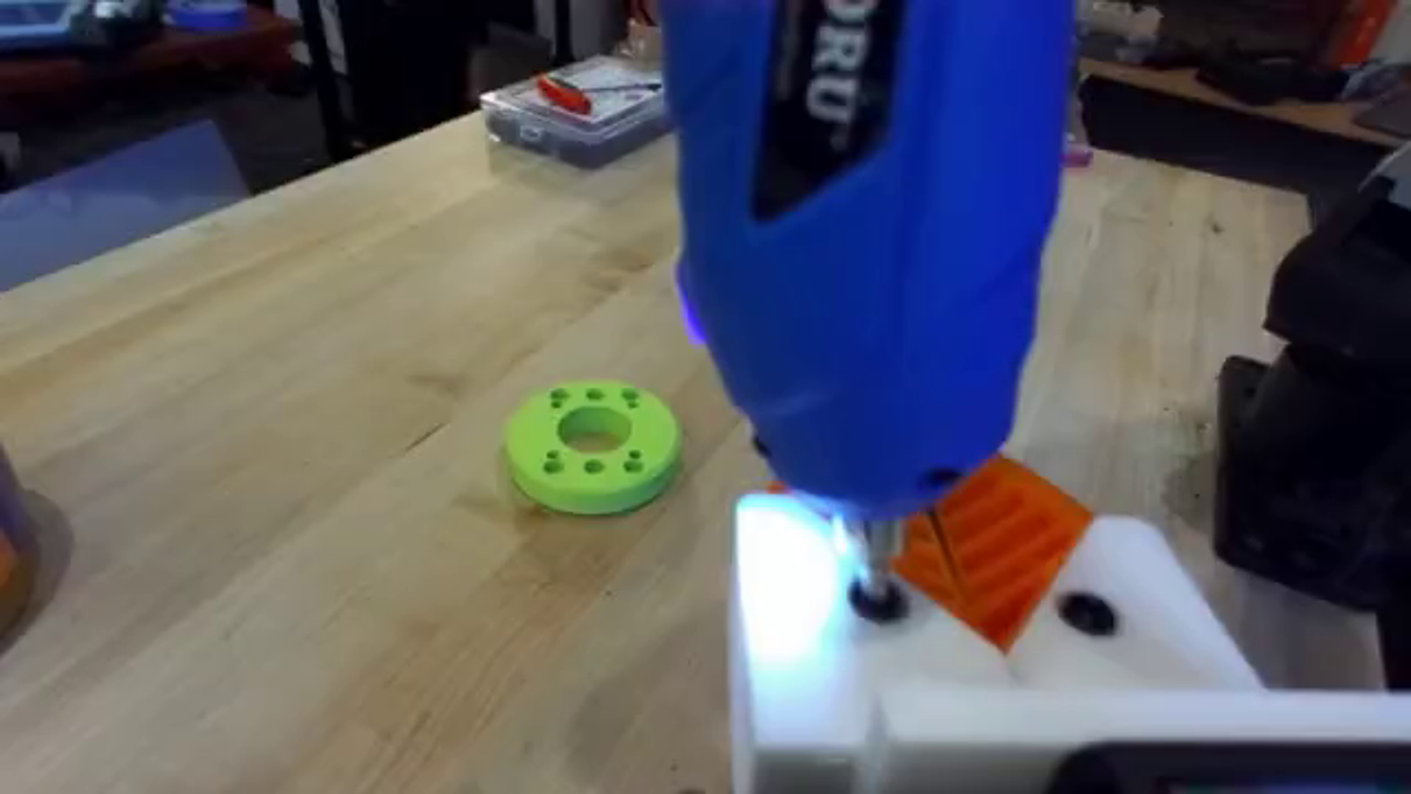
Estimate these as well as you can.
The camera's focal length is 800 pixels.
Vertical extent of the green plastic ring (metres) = 0.02
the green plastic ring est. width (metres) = 0.09
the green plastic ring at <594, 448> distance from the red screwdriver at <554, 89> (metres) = 0.46
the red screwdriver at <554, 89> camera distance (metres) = 0.74
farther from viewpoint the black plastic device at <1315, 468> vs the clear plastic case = clear plastic case
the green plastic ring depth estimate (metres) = 0.42
